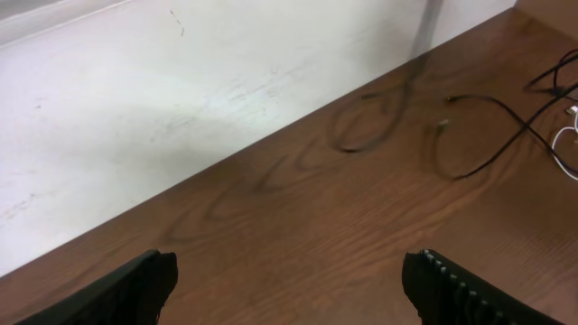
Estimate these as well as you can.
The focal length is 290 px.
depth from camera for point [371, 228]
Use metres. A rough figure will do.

It's about 0.53 m away.

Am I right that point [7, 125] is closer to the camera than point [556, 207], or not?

Yep.

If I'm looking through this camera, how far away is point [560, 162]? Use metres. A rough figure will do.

Roughly 0.57 m.

